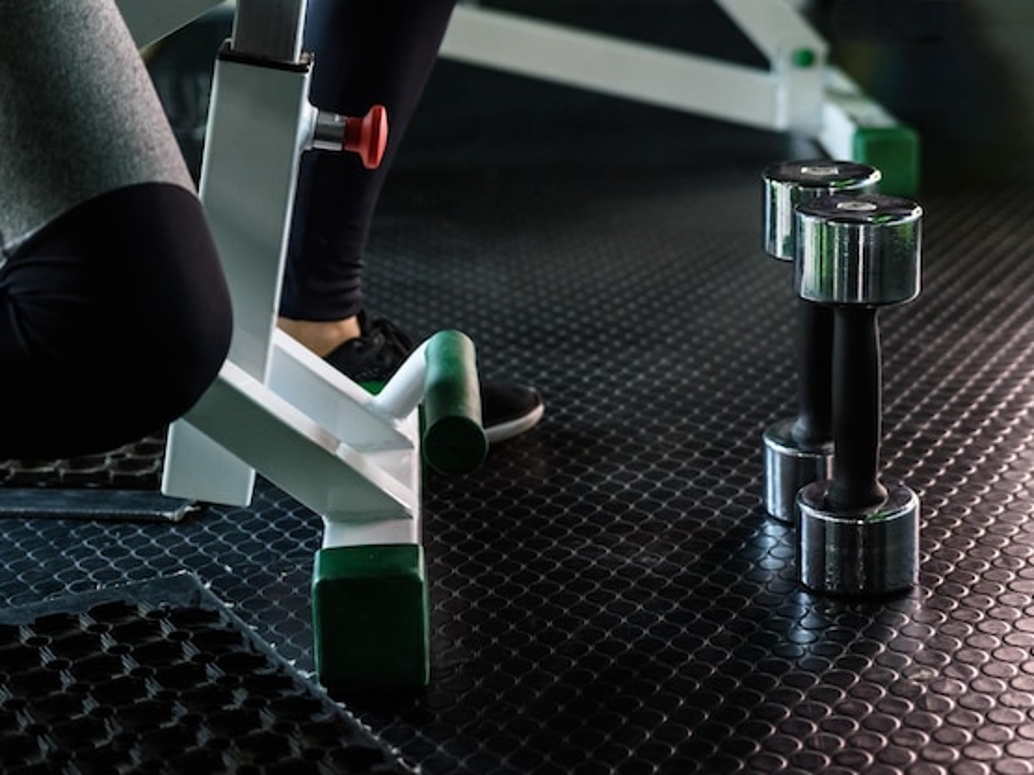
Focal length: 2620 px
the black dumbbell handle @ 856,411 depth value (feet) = 5.1
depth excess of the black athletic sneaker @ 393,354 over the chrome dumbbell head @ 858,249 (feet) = 1.1
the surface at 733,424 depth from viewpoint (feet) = 6.2
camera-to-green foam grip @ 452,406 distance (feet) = 4.8
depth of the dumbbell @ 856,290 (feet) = 5.0
